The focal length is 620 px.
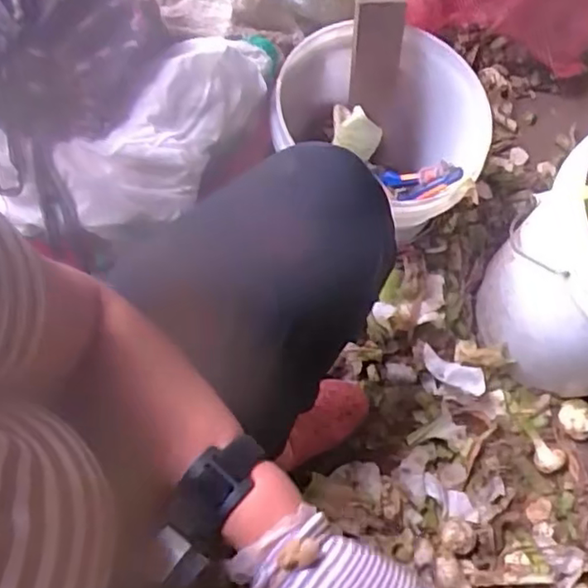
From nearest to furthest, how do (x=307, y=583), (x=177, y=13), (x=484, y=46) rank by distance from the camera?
1. (x=307, y=583)
2. (x=177, y=13)
3. (x=484, y=46)

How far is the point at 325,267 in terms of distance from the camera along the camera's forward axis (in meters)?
0.513

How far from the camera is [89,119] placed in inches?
22.56

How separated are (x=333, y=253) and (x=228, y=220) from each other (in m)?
0.091

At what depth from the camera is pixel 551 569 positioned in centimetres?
68.9

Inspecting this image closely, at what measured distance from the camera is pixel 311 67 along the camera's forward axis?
72.6 cm

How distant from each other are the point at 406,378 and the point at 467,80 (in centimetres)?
37.3

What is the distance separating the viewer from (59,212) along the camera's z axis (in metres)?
0.554

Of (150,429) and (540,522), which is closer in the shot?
(150,429)

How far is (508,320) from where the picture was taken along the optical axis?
0.751m

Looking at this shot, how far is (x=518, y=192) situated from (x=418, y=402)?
0.315 metres

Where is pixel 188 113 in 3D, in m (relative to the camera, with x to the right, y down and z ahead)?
(-0.103, -0.176, 0.609)

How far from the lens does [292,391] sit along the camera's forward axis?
586 millimetres

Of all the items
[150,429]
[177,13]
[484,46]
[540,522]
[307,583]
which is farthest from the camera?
[484,46]

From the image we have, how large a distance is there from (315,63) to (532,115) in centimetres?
41.8

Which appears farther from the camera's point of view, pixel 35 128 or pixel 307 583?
pixel 35 128

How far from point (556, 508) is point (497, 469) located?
8.2 centimetres

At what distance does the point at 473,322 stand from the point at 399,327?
0.104 meters

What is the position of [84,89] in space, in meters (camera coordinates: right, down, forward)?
(-0.193, -0.188, 0.574)

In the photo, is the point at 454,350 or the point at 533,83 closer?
the point at 454,350

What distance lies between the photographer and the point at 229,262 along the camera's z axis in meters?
0.532

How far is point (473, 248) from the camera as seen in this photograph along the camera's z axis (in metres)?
0.814

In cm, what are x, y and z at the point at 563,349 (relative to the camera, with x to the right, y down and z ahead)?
(29.0, 5.9, 67.0)
